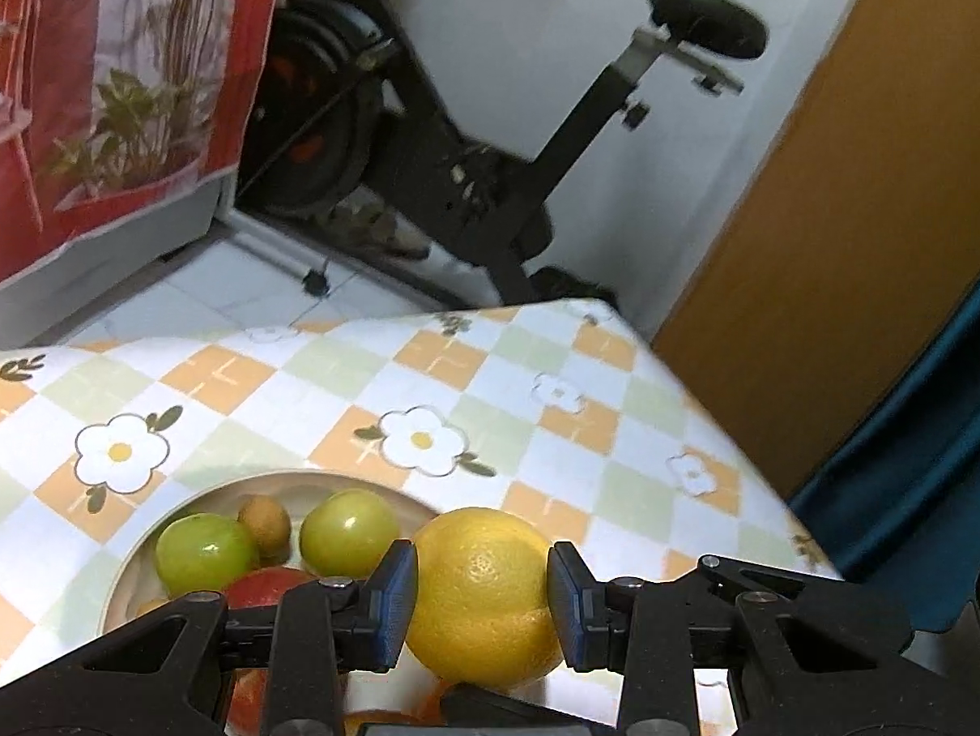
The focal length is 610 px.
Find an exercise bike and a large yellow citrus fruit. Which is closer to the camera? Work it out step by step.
Exercise bike: at (322, 134), depth ≈ 110.6 cm
Large yellow citrus fruit: at (480, 624), depth ≈ 14.6 cm
Compare the depths: 14.6 < 110.6
Closer to the camera: large yellow citrus fruit
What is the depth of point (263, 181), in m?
1.21
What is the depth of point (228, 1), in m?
0.78
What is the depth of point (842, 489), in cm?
78.7
